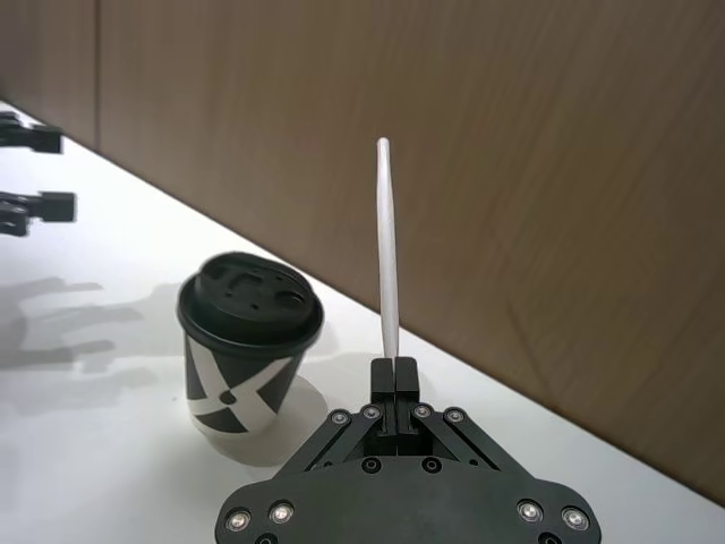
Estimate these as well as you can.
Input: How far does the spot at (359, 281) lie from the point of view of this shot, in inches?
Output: Approx. 19.1 in
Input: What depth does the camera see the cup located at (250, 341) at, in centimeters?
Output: Approx. 24.4 cm
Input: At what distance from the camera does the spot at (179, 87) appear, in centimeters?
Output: Approx. 50.3 cm
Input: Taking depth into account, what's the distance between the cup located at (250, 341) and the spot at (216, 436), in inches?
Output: Approx. 3.6 in
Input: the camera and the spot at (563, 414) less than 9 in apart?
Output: No
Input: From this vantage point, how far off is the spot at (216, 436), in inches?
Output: Approx. 11.5 in
